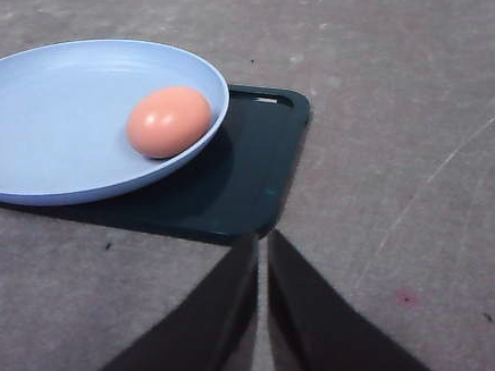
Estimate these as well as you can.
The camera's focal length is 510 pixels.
I'm about to grab the matte pinkish-brown egg at pixel (169, 123). How wide is it? Reply in plain English.
About 55 millimeters across.
For the shallow blue plate at pixel (24, 129) and the matte pinkish-brown egg at pixel (169, 123), which is farther from the camera? Reply in plain English.
I think the shallow blue plate.
What's the depth of the flat black tray at pixel (241, 180) in this frame? Reply in plain English.
Approximately 320 millimeters.
Calculate the distance from the matte pinkish-brown egg at pixel (169, 123) to the shallow blue plate at pixel (24, 129). Reply in plain English.
They're about 119 millimeters apart.
